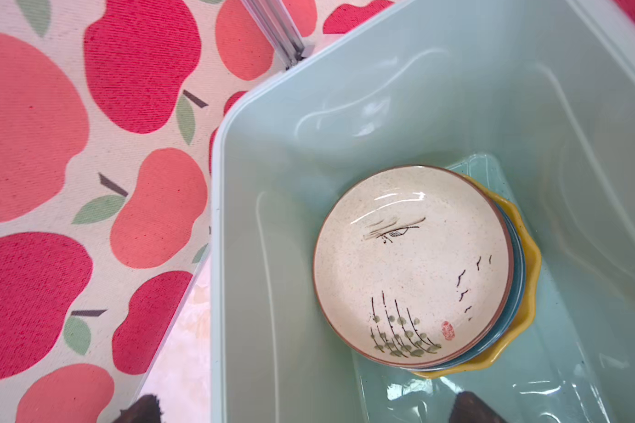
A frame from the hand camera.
(1) how far left or right do the fingers have to go to be in line with the plastic bin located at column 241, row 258
(in millimetres)
Solution: 46 millimetres to the left
(2) What about the cream plate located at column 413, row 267, within 400 millimetres of the jaw tips?
Solution: yep
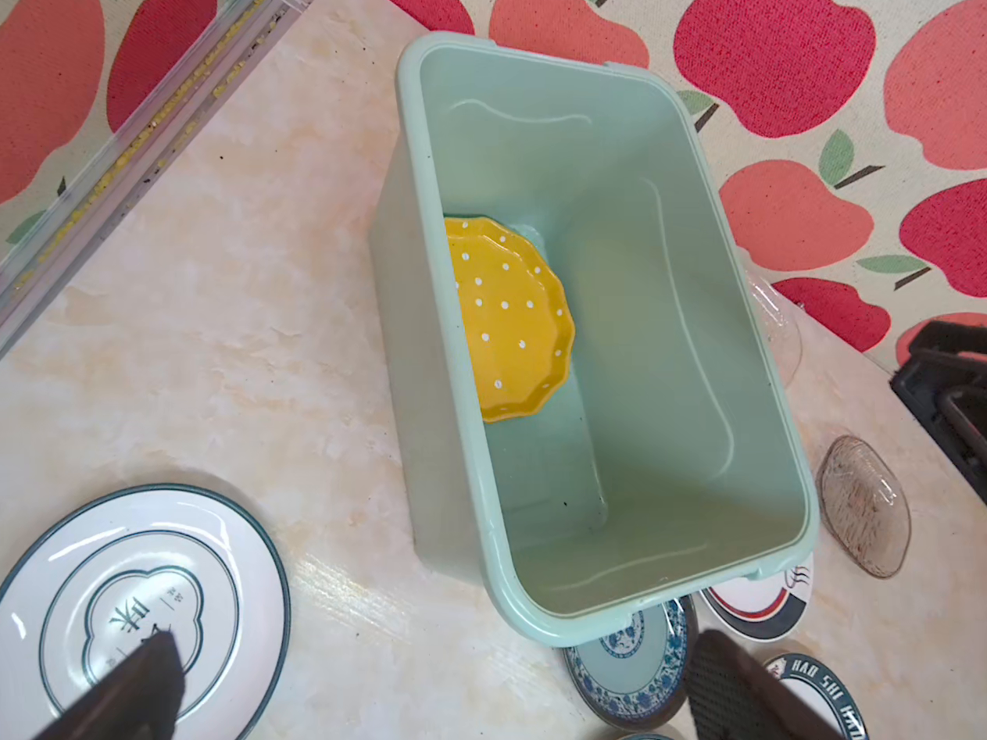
(3) how far left or right do the fingers have to go to be in line with the yellow dotted plate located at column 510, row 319
(in millimetres)
Solution: 79 millimetres to the right
(4) What about the plastic bin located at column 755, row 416, within 670 millimetres of the jaw tips?
Solution: yep
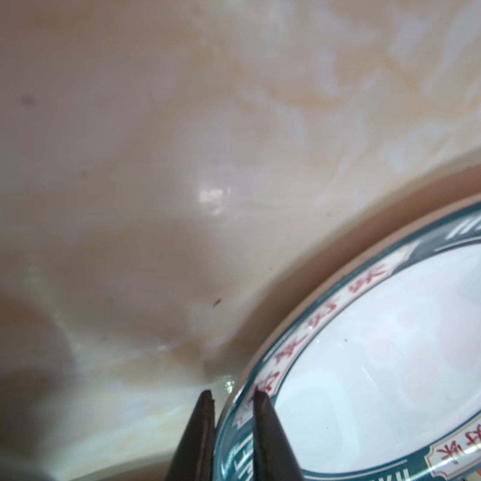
(5) how far left or right do the fingers have to go to be in line with the plate located at column 407, row 367
(in millimetres)
Solution: 78 millimetres to the right
